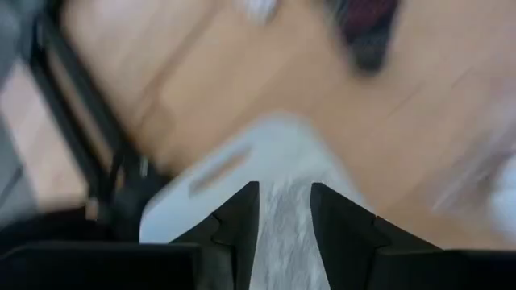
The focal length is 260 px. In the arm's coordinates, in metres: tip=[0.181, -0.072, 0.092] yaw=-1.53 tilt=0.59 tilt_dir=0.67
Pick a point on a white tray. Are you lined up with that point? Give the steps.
White tray: pixel (218, 170)
Where the gripper would land: (323, 185)
Error right in the picture ≈ -0.098 m
Error up in the picture ≈ 0.014 m
Picture right, in the arm's axes = (cos(yaw), sin(yaw)) = (cos(-1.53), sin(-1.53)) = (0.041, -0.999)
Picture up, in the arm's axes = (-sin(yaw), cos(yaw)) = (0.999, 0.041)
Move = error right × picture right + error up × picture up = -0.098 × (0.041, -0.999) + 0.014 × (0.999, 0.041) = (0.010, 0.098) m
New position = tip + move = (0.181, -0.072) + (0.010, 0.098) = (0.191, 0.026) m
Length of the move = √(0.010² + 0.098²) = 0.099 m
Lined up (within 0.02 m)? 0.099 ≥ 0.02, so no
